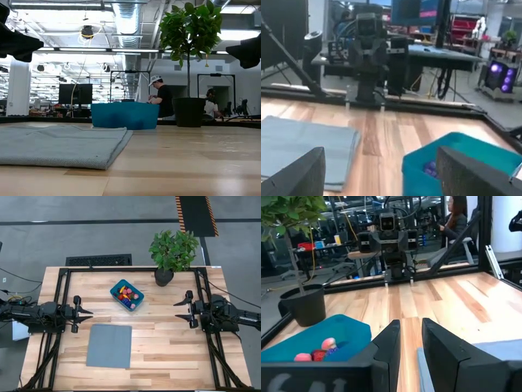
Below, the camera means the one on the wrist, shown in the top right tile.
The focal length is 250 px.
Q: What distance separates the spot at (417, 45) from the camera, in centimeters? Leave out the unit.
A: 148.1
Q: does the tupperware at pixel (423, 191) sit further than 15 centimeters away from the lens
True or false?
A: True
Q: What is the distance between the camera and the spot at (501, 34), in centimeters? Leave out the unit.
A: 496.5
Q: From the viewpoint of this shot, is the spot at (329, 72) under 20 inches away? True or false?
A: False
